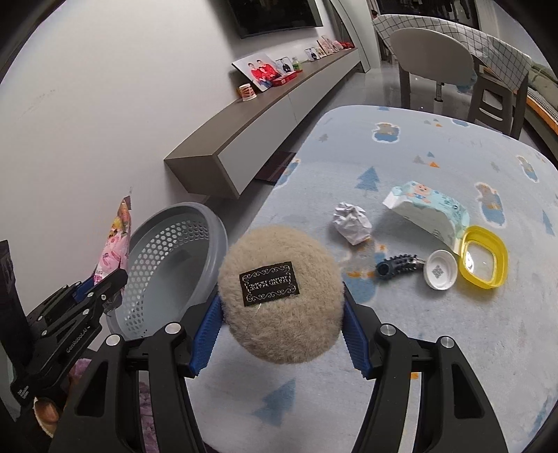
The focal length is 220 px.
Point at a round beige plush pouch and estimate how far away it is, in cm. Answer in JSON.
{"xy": [283, 293], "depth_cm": 8.9}
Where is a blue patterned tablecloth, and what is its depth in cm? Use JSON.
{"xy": [453, 331], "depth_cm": 14.1}
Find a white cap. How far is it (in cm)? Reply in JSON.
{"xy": [441, 270], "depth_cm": 17.5}
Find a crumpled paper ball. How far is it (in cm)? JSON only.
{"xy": [352, 221], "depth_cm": 22.4}
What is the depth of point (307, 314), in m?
0.09
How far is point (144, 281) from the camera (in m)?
0.38
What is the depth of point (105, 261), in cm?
16.3
